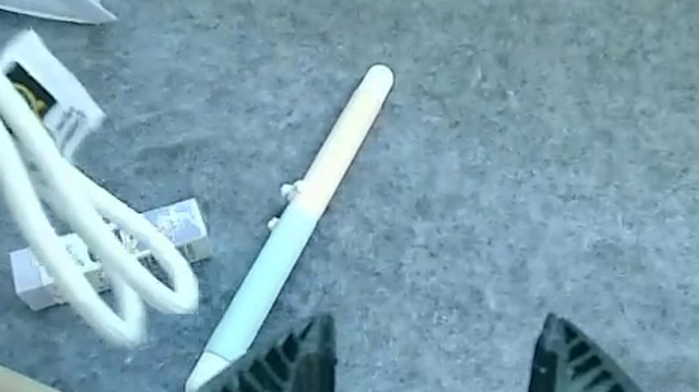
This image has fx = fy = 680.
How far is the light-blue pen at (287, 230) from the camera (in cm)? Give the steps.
Actual span: about 1.4 cm
Endpoints: (271, 222), (307, 241)
Span in the image = sqrt((307 - 271)^2 + (241 - 222)^2) = 41 px
Distance from the camera = focal length * actual span / span in the image = 680 * 1.4 / 41 = 23.2 cm
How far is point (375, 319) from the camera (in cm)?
22.5
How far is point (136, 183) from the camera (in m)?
0.243
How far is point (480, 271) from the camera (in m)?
0.237
